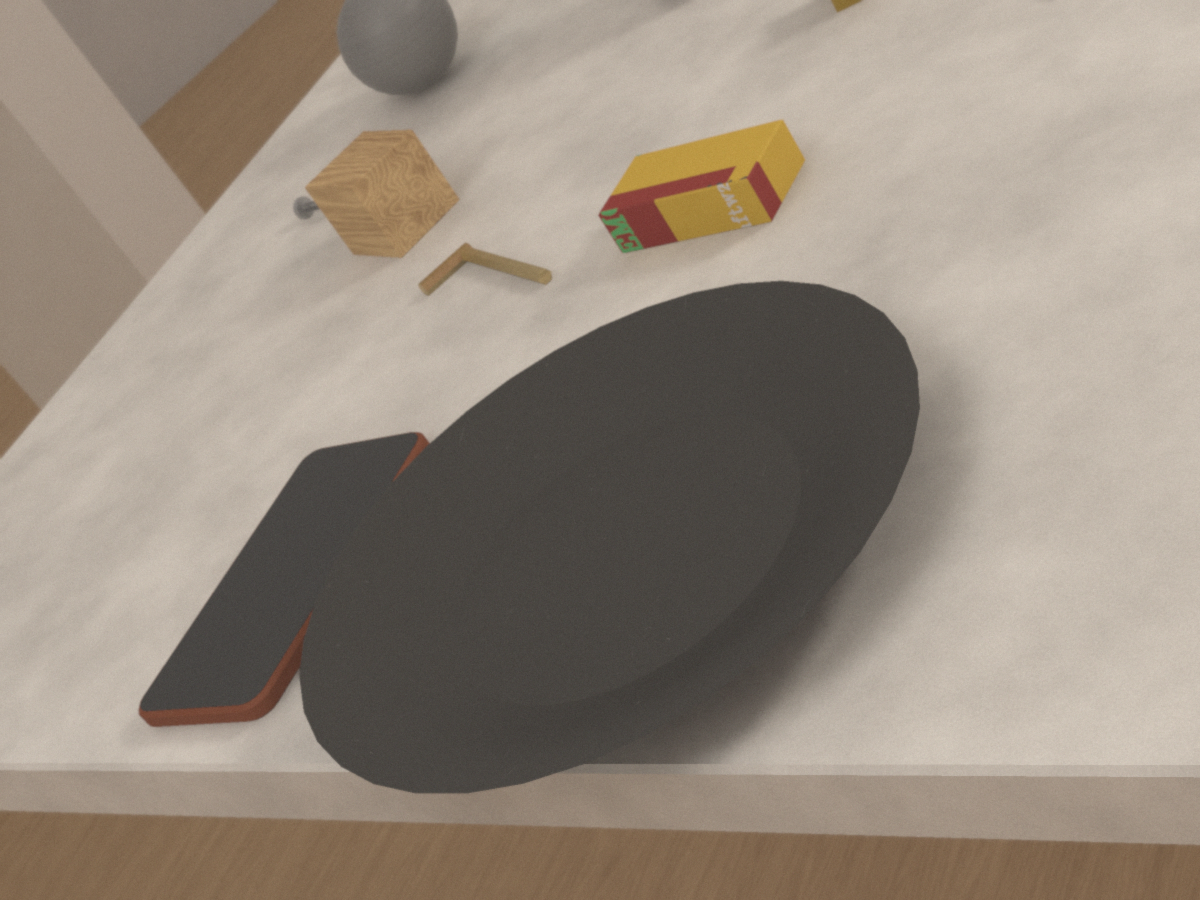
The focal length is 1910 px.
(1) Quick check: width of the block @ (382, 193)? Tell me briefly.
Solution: Around 5.9 centimeters, I'd say.
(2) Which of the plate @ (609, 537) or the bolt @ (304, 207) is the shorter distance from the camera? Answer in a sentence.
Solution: The plate is nearer.
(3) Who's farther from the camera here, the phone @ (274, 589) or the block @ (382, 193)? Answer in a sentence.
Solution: The more distant is the block.
